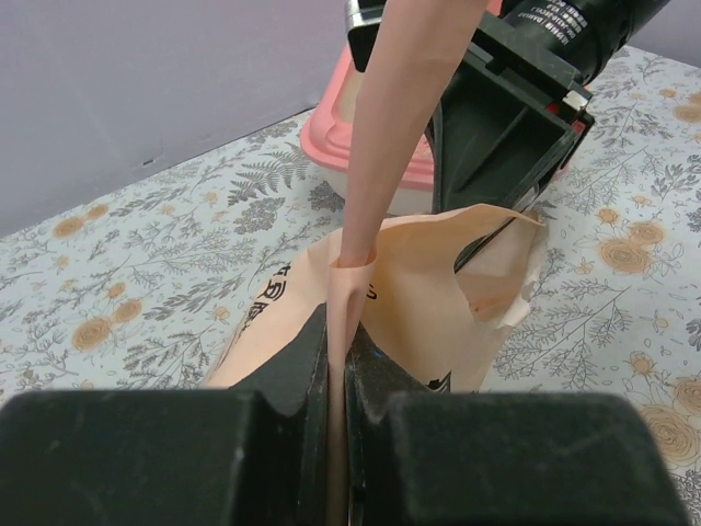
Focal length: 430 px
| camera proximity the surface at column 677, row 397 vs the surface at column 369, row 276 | The surface at column 369, row 276. |
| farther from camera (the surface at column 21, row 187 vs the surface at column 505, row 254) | The surface at column 21, row 187. |
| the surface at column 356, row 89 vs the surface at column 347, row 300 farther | The surface at column 356, row 89. |
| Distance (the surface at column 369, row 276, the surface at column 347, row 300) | 8 mm. |
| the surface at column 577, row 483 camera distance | 29 mm. |
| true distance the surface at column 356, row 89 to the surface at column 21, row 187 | 465 mm. |
